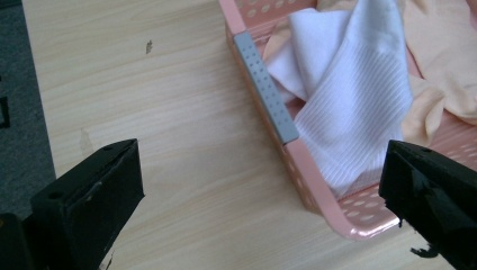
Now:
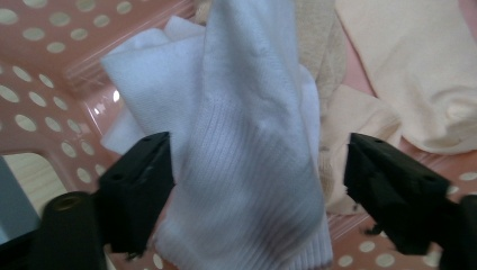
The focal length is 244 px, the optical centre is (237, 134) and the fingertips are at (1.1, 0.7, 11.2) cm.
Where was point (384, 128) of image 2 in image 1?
[433, 100]
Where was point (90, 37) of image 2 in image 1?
[268, 12]
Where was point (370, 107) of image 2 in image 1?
[422, 84]
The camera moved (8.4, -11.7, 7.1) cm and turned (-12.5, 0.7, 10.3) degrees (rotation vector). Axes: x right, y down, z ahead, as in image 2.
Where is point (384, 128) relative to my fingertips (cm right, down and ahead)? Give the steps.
Same point in image 1: (433, 100)
Lens distortion: small
Corrected for the turn = (433, 100) rotated by (12.5, -0.7, -10.3) degrees = (428, 6)
Disparity in y = 6 - 128 = -122 px
Pixels from centre = 6 - 134 = -128 px
Depth = (focal length · move down - pixels from centre · move ahead) / disparity = (244 · (-11.7) - (-128) · 7.1) / (-122) = (-2854.8 - (-908.8)) / (-122) = -1946 / (-122) = 16.0 cm
Right of the camera = (x - centre x) · depth / focal length = (384 - 237) · 16.0 / 244 = 9.6 cm
Down from the camera = (y - centre y) · depth / focal length = (128 - 134) · 16.0 / 244 = -0.4 cm
Offset = (right, down, depth) - fingertips = (9.6, -0.4, 16.0) - (1.1, 0.7, 11.2) = (8.5, -1.1, 4.8) cm
Is that point where the fingertips would close? no
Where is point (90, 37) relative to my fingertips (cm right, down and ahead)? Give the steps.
Same point in image 1: (268, 12)
Lens distortion: small
Corrected for the turn = (268, 12) rotated by (12.5, -0.7, -10.3) degrees = (239, -68)
Disparity in x = 239 - 90 = 149 px
Pixels from centre = 239 - 237 = 2 px
Depth = (focal length · move right - pixels from centre · move ahead) / disparity = (244 · 8.4 - 2 · 7.1) / 149 = (2049.6 - 14.2) / 149 = 2035.4 / 149 = 13.7 cm
Right of the camera = (x - centre x) · depth / focal length = (90 - 237) · 13.7 / 244 = -8.3 cm
Down from the camera = (y - centre y) · depth / focal length = (37 - 134) · 13.7 / 244 = -5.4 cm
Offset = (right, down, depth) - fingertips = (-8.3, -5.4, 13.7) - (1.1, 0.7, 11.2) = (-9.4, -6.1, 2.5) cm
Is that point where the fingertips would close? no
